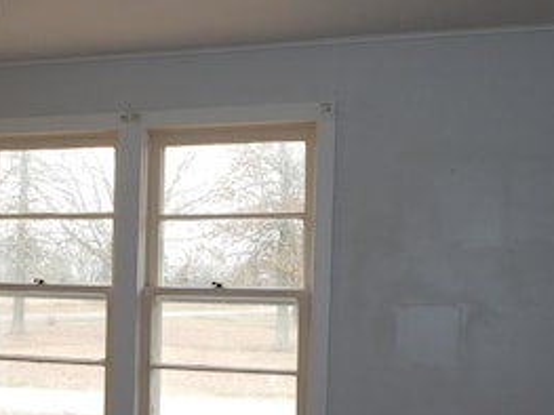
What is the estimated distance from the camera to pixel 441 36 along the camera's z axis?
11.9 ft

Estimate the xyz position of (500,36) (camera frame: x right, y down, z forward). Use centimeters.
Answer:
(86, -66, 357)

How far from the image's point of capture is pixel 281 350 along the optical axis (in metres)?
3.68

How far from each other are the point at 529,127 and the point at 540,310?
720 millimetres

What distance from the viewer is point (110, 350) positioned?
3.74 m

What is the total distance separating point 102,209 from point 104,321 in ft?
1.73

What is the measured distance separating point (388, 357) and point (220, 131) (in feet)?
4.08

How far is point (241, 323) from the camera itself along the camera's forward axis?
12.2 feet

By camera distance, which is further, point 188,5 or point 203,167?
point 203,167

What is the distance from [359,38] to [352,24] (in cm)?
20

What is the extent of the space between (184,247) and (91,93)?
2.78 feet

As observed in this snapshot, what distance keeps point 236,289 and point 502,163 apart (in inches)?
47.1

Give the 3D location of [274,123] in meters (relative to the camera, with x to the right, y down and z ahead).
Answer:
(-0.02, -0.36, 3.73)

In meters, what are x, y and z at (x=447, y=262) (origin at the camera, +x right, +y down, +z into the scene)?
(0.67, 0.23, 3.53)

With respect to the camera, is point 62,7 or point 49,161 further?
point 49,161

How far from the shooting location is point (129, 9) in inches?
126

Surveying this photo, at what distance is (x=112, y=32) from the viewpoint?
3.50 metres

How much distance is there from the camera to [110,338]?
148 inches

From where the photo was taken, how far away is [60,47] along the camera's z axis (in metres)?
3.70

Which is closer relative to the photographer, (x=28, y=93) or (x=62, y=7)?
(x=62, y=7)

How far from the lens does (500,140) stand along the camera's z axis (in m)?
3.53
